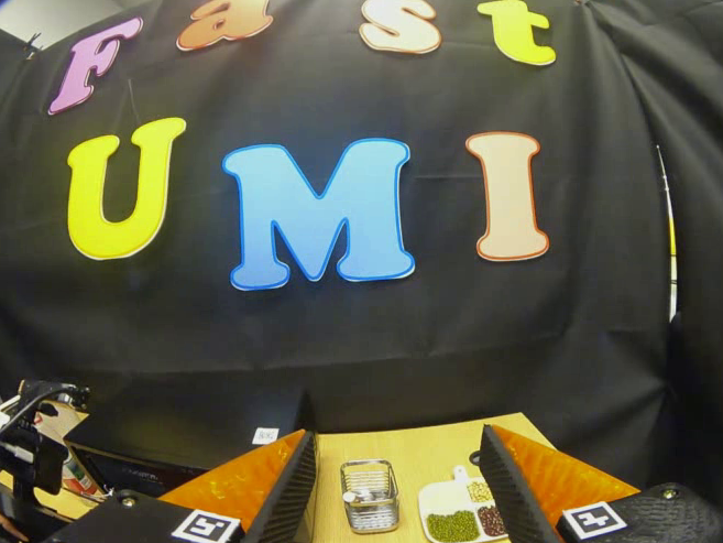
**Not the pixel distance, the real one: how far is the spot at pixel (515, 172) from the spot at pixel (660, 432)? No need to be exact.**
roughly 78 cm

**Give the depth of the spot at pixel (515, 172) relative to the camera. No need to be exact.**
roughly 64 cm

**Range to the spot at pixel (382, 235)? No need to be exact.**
roughly 64 cm

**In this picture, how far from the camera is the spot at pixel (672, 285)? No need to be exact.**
roughly 55 cm

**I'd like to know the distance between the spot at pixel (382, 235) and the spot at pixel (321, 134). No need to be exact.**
roughly 24 cm

